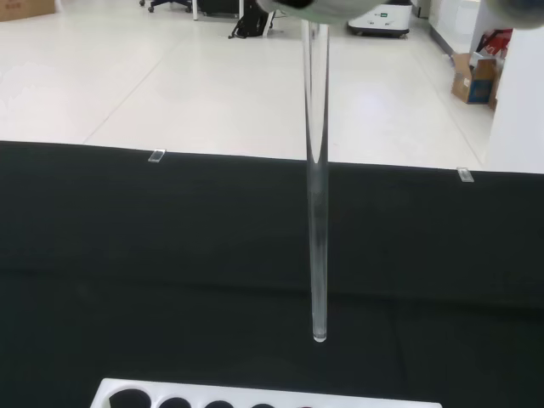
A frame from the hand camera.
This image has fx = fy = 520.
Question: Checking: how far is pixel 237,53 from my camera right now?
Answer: Somewhere near 3958 millimeters.

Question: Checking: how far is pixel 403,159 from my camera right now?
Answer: Somewhere near 2563 millimeters.

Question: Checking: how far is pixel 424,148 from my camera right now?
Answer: Somewhere near 2697 millimeters.

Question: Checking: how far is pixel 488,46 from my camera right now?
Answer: Somewhere near 3493 millimeters.

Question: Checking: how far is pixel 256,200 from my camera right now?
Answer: Somewhere near 751 millimeters.

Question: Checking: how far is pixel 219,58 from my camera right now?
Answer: Somewhere near 3846 millimeters.

